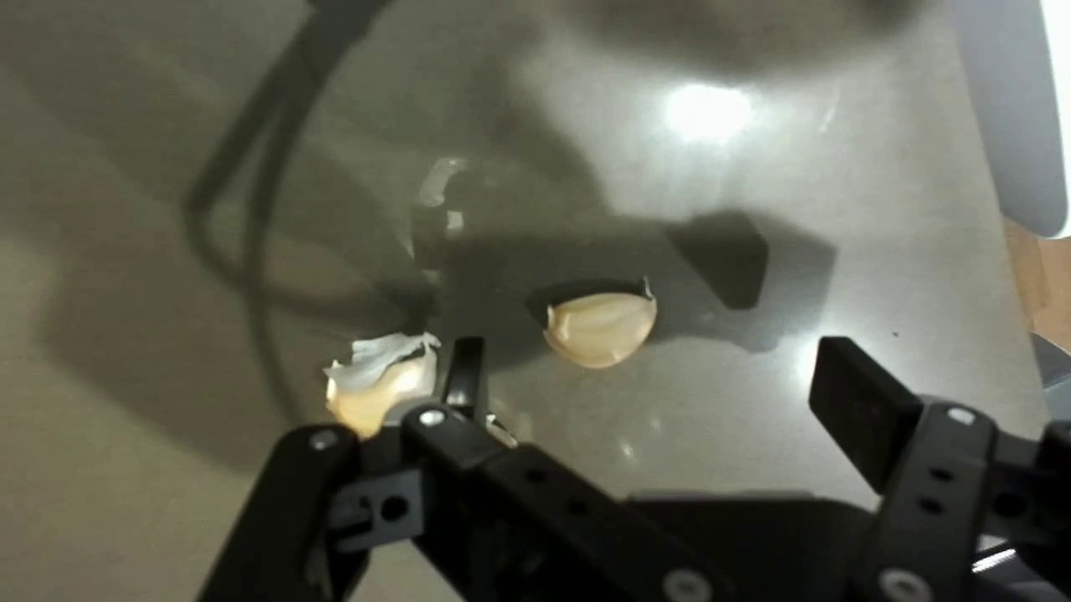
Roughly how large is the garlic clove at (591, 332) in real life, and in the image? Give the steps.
Real span ≈ 3.1 cm
Endpoints: (549, 345), (656, 314)
Span in the image = √((656 - 549)² + (345 - 314)²) = 111 px
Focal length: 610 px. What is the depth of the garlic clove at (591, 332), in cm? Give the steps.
Distance from the camera = focal length × real span / span in the image = 610 × 3.1 / 111 = 17.0 cm
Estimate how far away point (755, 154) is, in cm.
15.8
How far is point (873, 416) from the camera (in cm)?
13.4
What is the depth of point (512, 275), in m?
0.17
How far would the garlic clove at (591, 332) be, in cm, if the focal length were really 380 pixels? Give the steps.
Distance from the camera = focal length × real span / span in the image = 380 × 3.1 / 111 = 10.6 cm
